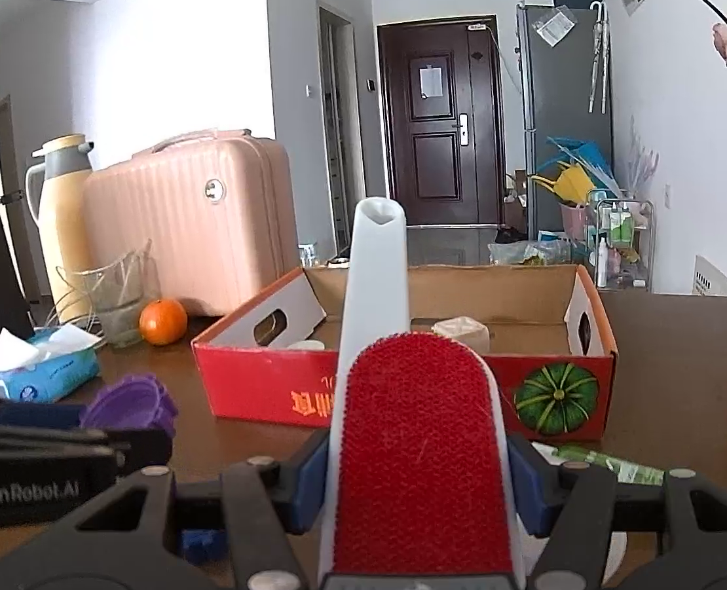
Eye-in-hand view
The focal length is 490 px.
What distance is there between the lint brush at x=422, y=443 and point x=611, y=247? As the crow flies, the lint brush at x=422, y=443 to point x=611, y=247 is 198 centimetres.
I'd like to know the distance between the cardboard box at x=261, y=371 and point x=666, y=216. The Euclidean distance from the cardboard box at x=261, y=371 to point x=666, y=216 measures 180 centimetres.
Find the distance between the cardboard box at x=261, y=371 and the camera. From the viewpoint of this photo, the cardboard box at x=261, y=371 is 37 centimetres away.
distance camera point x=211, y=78 In camera coordinates, point x=211, y=78 has a depth of 278 centimetres.
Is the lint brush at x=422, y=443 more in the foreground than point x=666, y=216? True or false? True.
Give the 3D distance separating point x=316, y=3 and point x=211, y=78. The direct distance between point x=316, y=3 and point x=211, y=78 works out to 109 centimetres.
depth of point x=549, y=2 The range from the camera to point x=549, y=2 is 248 centimetres.
